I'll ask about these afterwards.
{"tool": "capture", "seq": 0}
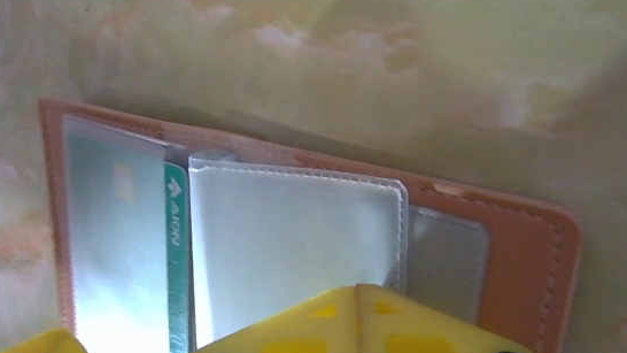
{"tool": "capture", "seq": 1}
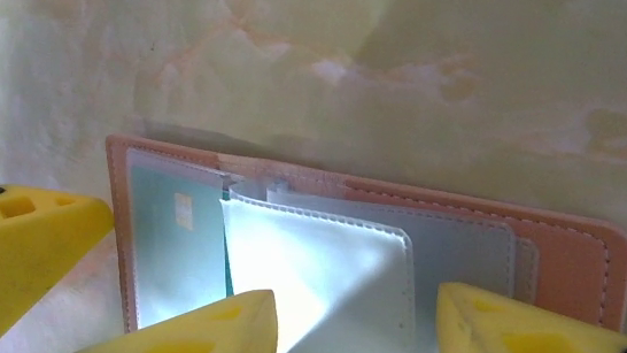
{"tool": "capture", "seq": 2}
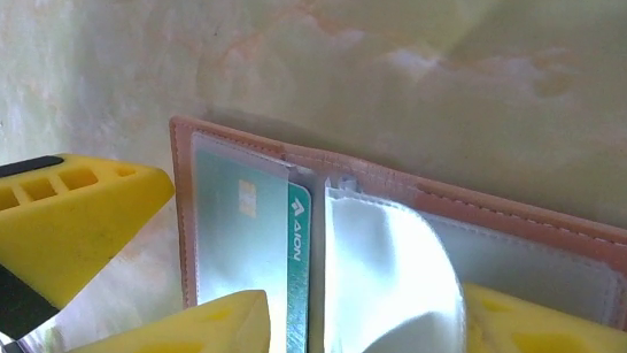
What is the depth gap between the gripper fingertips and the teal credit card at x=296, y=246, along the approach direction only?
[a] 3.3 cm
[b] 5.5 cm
a
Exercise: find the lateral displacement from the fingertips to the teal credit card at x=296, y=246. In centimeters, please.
Left by 1.6 cm.
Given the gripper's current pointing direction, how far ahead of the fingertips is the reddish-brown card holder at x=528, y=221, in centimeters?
0.6 cm.
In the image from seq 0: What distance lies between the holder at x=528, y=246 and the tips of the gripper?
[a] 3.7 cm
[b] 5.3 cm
a
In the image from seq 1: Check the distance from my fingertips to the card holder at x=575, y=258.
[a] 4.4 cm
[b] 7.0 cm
a
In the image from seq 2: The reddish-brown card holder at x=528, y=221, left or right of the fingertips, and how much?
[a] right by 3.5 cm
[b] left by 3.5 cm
a
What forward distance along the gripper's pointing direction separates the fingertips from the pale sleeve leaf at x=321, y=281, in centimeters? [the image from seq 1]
1.6 cm.
